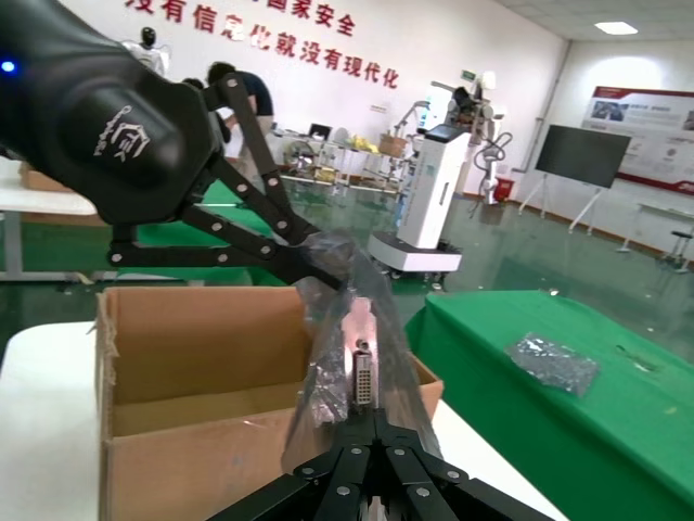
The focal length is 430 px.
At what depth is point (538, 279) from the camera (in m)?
4.11

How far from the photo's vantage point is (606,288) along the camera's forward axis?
4.32 meters

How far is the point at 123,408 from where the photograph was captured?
51.4cm

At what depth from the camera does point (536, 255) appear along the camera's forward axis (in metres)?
4.93

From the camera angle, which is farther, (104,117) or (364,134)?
(364,134)

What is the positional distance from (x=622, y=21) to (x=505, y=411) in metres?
6.90

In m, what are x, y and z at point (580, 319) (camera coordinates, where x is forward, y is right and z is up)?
(1.265, 0.693, -0.169)

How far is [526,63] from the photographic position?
261.28 inches

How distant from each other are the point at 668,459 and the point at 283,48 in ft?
18.61

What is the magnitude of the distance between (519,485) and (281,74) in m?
5.67

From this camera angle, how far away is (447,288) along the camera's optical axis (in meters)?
3.33

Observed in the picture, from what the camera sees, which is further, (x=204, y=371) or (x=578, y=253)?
(x=578, y=253)

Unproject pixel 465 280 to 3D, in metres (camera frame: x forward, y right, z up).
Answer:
(3.631, 0.994, -0.147)

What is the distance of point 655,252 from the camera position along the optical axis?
19.513 ft

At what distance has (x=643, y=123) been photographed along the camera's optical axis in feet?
19.90

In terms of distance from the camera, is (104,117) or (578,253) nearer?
(104,117)

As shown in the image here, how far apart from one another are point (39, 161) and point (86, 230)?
325.8cm
